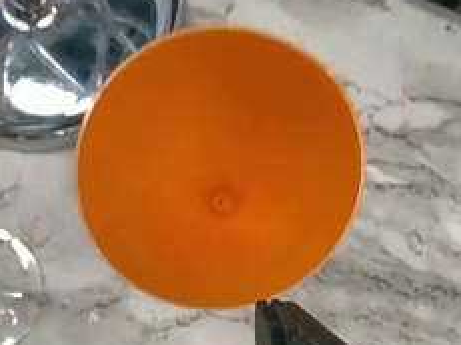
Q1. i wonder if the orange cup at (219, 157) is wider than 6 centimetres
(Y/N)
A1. Y

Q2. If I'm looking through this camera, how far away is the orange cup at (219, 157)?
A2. Close to 12.6 inches.

